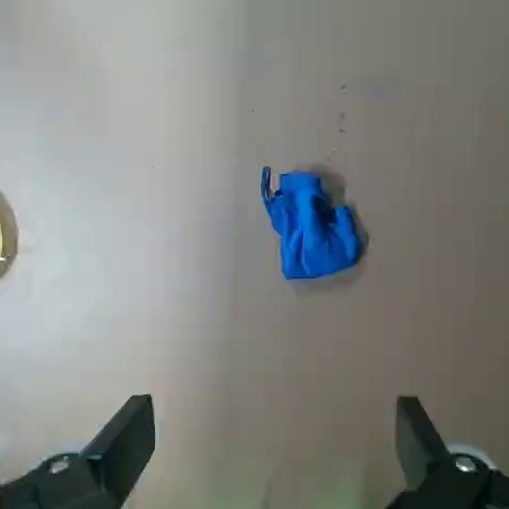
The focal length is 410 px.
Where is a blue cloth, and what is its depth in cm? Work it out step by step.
Location: (318, 238)
Endpoints: (298, 172), (325, 273)
Apparent size = sqrt((325 - 298)^2 + (273 - 172)^2) = 105 px
Actual size ≈ 13.8 cm
Distance = focal length * actual size / apparent size = 410 * 13.8 / 105 = 53.9 cm
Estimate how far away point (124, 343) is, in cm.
59.6
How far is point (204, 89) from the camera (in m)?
0.539
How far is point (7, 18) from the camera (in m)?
0.527
